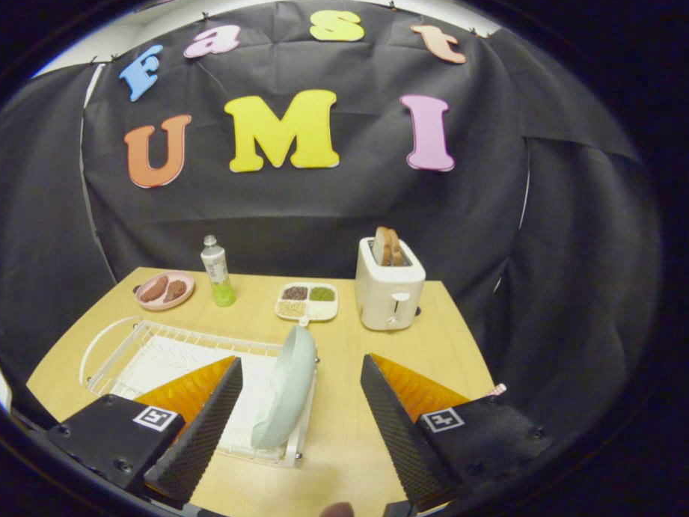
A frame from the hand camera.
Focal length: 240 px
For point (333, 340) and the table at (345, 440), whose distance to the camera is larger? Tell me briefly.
Depth comparison of point (333, 340) and the table at (345, 440): the farther is point (333, 340).
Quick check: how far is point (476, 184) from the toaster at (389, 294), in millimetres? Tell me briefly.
Measured in 3D, the distance from point (476, 184) to the toaster at (389, 294) is 613 mm.
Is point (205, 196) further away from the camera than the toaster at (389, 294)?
yep
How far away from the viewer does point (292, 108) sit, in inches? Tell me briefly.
The camera is separated from point (292, 108) by 23.9 in.
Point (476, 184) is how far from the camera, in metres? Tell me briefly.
Along the camera's viewing axis, point (476, 184) is 0.749 m out.
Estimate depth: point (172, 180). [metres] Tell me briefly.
Point (172, 180) sits 0.654 m from the camera.
